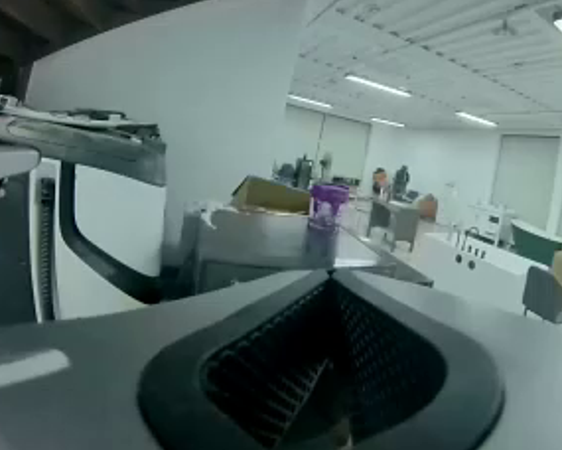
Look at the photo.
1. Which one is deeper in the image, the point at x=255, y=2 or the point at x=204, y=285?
point at x=255, y=2
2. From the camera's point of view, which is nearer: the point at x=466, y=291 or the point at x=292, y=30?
point at x=292, y=30
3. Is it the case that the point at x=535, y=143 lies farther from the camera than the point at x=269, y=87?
Yes
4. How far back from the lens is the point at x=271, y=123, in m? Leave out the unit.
2.11
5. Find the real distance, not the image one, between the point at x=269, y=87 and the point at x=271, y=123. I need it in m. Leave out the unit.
0.26
